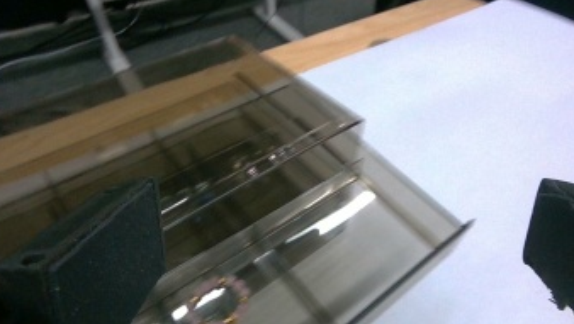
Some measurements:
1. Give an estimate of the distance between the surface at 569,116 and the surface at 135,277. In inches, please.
17.3 inches
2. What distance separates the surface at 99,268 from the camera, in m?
0.067 metres
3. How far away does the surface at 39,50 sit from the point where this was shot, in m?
1.550 metres
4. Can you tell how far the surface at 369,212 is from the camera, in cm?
28.7 centimetres
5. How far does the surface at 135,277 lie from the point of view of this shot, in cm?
7.8 centimetres
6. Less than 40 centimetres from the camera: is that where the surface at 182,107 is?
yes
